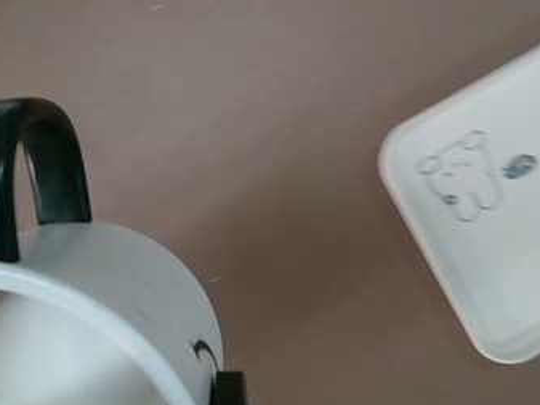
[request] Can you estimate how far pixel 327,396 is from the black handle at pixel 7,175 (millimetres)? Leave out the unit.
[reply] 434
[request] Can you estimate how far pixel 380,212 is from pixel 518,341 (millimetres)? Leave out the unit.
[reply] 158
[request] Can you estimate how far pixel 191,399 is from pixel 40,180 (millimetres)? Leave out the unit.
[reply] 73
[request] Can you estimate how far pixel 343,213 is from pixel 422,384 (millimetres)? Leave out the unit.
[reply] 158
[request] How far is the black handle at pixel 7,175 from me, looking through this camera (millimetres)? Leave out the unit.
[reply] 129
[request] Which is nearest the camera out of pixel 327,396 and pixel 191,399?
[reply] pixel 191,399
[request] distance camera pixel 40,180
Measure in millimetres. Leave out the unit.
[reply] 164
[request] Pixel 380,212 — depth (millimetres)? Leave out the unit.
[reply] 504
